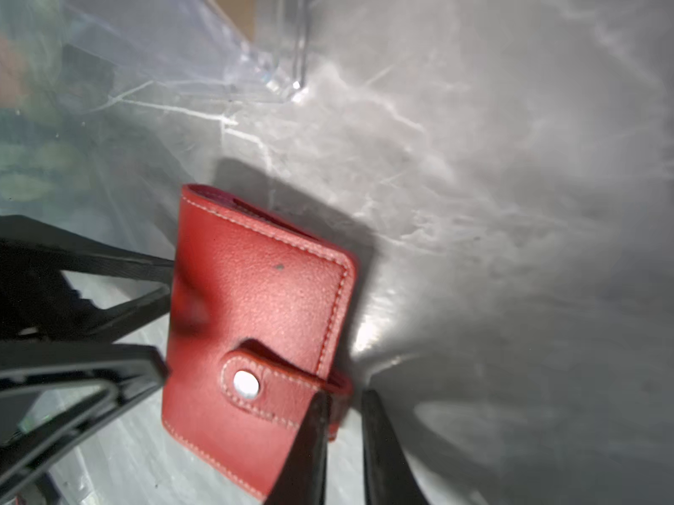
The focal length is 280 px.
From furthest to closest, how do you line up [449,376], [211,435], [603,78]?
[211,435], [449,376], [603,78]

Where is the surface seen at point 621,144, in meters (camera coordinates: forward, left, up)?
(0.059, -0.061, 0.022)

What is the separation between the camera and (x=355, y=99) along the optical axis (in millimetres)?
86

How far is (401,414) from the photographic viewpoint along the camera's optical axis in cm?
9.3

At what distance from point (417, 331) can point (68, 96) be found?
240 millimetres

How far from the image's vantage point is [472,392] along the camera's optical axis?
8.1cm

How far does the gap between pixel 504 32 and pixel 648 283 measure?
6.2 centimetres

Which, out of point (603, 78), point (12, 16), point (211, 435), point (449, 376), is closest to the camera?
point (603, 78)

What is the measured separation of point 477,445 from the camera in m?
0.082

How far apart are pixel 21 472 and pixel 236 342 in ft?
0.228

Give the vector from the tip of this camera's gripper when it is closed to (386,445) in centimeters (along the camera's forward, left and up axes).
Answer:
(-2.8, -1.1, 0.5)

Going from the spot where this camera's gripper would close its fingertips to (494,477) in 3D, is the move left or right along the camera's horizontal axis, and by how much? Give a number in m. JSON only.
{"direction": "right", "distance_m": 0.044}

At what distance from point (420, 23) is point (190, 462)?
8.51 inches

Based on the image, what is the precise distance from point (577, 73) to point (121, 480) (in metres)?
0.319

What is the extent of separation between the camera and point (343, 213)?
9.3 centimetres

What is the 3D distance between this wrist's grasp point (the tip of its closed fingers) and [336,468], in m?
0.032

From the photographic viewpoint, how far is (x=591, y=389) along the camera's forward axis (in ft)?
0.222

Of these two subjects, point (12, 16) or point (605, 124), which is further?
point (12, 16)

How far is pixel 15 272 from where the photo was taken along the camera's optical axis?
0.364ft

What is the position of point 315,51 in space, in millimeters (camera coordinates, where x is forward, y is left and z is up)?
(90, 7, 61)

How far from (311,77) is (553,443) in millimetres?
120

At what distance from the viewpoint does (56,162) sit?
0.197 m

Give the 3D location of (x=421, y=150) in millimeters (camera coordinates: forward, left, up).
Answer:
(79, -24, 27)

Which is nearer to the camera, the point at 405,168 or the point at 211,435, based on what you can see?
the point at 405,168

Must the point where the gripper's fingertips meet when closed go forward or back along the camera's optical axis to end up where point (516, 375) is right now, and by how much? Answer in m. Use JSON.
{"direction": "back", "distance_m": 0.021}

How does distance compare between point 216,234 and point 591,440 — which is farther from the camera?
point 216,234

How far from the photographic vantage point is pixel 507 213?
7.1 cm
